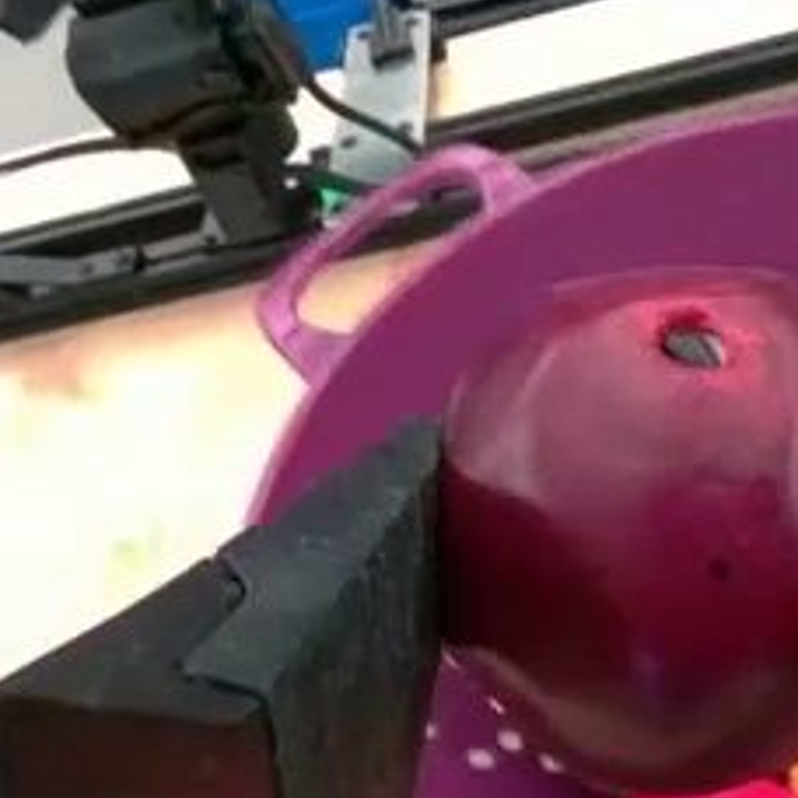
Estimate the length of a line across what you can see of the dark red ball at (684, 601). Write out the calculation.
Actual size ≈ 4.5 cm
Edges: (684, 267), (684, 792)
Size in pixels = 792 − 267 = 525 px
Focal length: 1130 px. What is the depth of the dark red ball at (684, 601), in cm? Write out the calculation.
Distance from the camera = focal length × actual size ÷ size in pixels = 1130 × 4.5 ÷ 525 = 9.7 cm
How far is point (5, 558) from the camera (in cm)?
47.4
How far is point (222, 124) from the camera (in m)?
0.512
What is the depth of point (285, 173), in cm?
54.9
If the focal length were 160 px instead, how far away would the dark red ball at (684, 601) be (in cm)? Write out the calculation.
Distance from the camera = focal length × actual size ÷ size in pixels = 160 × 4.5 ÷ 525 = 1.4 cm
